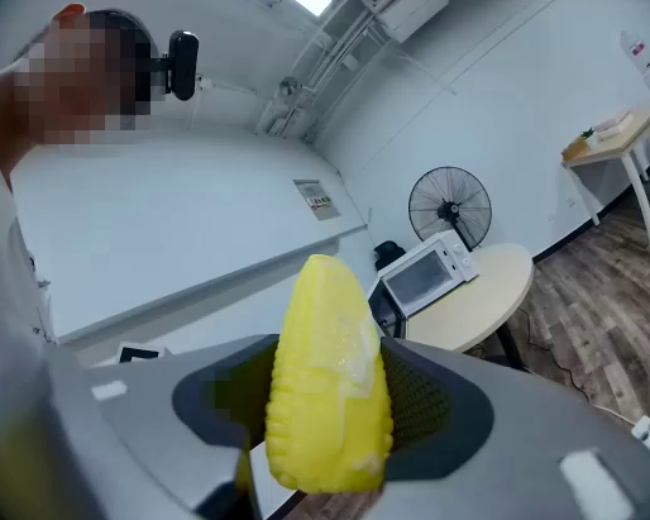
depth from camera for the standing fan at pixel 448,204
145.3 centimeters

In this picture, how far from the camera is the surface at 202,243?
108.4 centimeters

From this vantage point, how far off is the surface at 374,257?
222.2 centimeters

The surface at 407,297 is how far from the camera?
90.1 centimeters

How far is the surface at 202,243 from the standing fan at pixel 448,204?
192.9 centimeters

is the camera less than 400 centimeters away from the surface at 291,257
Yes

